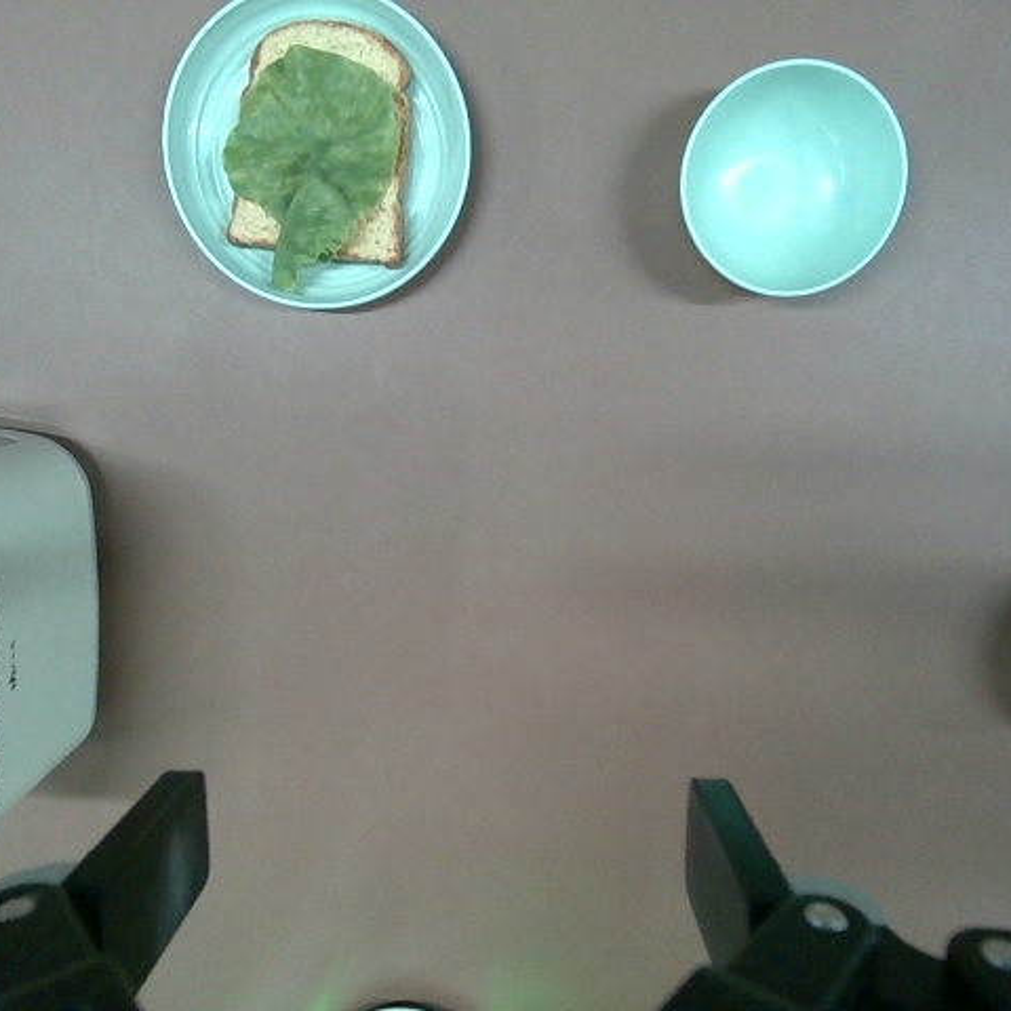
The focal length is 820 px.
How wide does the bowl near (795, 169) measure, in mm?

133 mm

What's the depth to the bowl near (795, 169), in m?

Roughly 0.524 m.

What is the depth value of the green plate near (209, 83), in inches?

Maybe 20.6 in.

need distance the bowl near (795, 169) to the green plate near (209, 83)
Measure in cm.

I'd say 38.3 cm.

